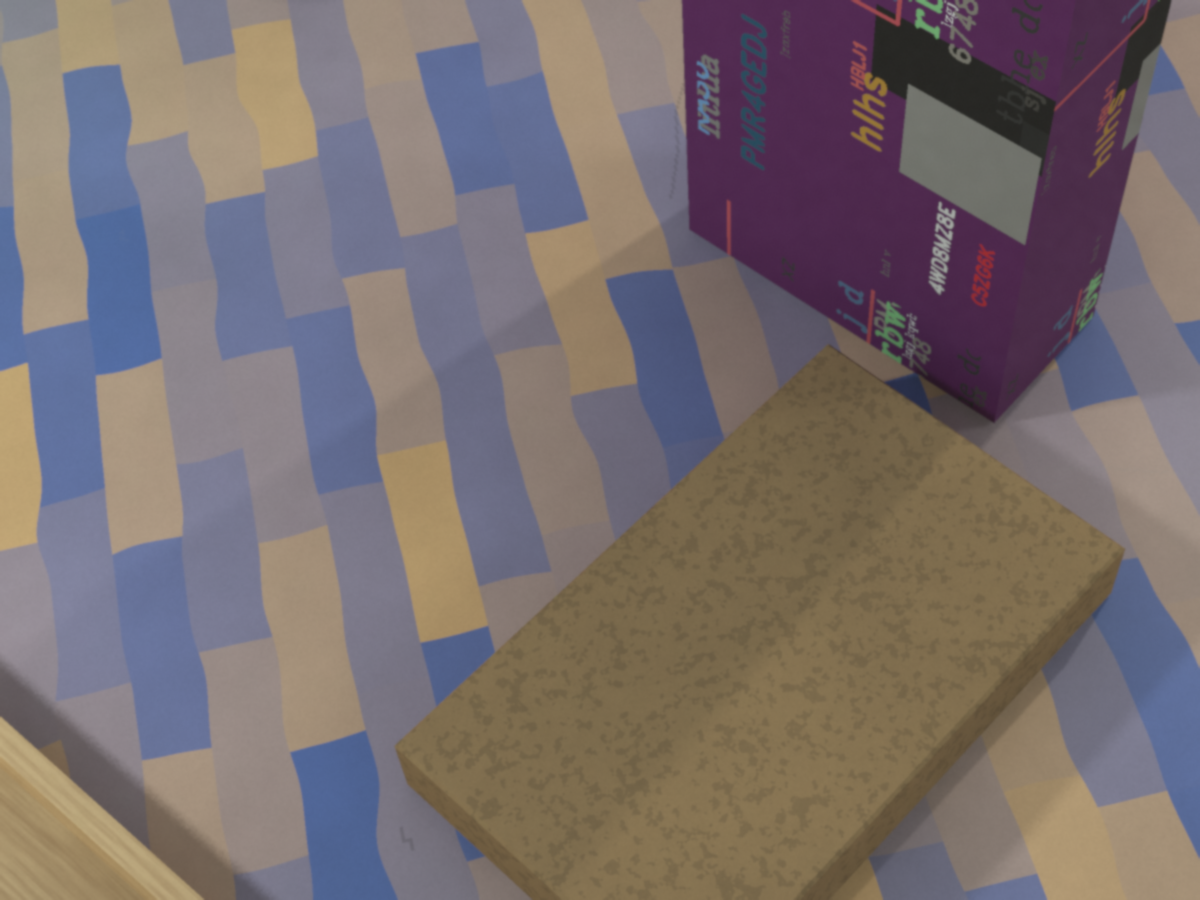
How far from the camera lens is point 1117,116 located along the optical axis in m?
0.398

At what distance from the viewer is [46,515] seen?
1.497 feet

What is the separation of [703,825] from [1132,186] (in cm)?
21.3

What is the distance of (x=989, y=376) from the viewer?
442 millimetres

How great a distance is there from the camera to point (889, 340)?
1.514 ft

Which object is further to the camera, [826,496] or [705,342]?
[705,342]

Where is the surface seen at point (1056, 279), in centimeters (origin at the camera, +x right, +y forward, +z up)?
(10.1, 42.9, 3.8)

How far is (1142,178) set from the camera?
0.494m

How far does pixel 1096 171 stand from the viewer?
40.8cm

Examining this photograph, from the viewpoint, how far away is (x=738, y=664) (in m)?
0.401

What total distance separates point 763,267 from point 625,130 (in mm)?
62

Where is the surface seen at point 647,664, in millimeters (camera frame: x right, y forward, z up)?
(10, 402, -44)

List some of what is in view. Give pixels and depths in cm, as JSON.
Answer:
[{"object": "box", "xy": [765, 659], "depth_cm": 40.1}]

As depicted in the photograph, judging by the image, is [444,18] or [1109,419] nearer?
[1109,419]

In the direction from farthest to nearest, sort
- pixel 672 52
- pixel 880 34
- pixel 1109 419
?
pixel 672 52 > pixel 1109 419 > pixel 880 34

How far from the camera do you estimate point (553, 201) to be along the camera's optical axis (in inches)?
19.73

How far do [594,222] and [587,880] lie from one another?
18.6 centimetres

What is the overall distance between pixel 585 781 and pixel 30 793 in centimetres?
12.0
